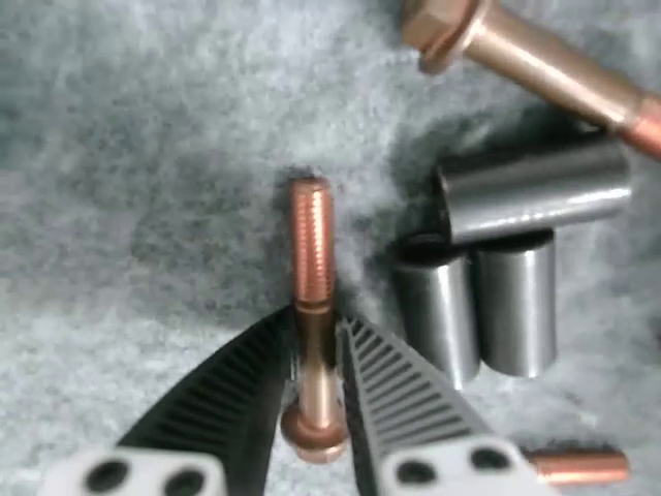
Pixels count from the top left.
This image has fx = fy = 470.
### Work out whether the copper bolt at [312, 300] or pixel [373, 75] is the more distant one. Return JSON.
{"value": "copper bolt at [312, 300]"}

### Work out whether pixel [495, 479] or pixel [122, 204] is the more distant one. Return JSON.
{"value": "pixel [122, 204]"}

### Work out whether pixel [412, 31] or pixel [95, 317] is the more distant one. Return JSON.
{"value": "pixel [95, 317]"}

### Distance of the copper bolt at [312, 300] relative to pixel [412, 31]? Use inches. Return JSON.
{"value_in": 2}

### Tell me the distance from the viewpoint to pixel [404, 114]. Use inches. Return JSON.
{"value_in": 3}

### How much is the distance from pixel [373, 75] to pixel [495, 479]? Use inches. Return JSON.
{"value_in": 3}

### Would you say pixel [151, 269] lies more than 2 inches from where the camera is? Return JSON.
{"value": true}

